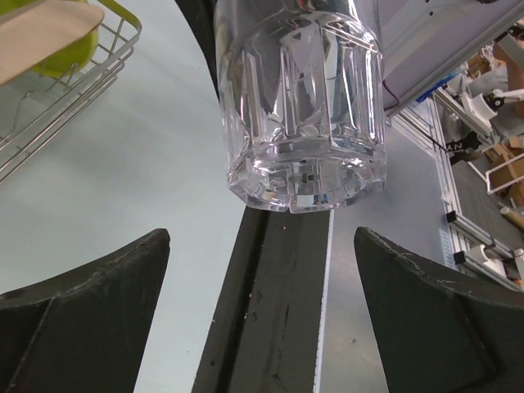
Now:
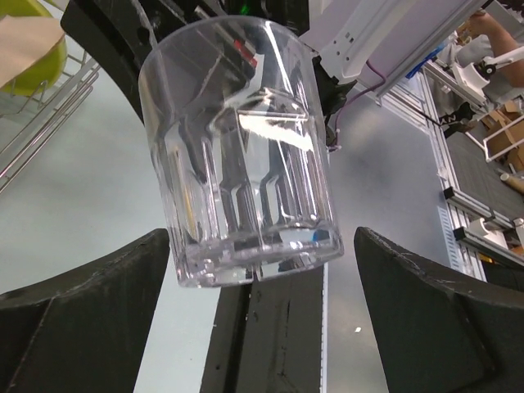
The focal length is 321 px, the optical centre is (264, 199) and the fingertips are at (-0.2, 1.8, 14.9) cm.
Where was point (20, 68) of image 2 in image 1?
[51, 49]
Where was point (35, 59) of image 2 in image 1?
[68, 42]
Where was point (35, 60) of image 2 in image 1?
[68, 43]
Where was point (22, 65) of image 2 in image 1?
[54, 46]
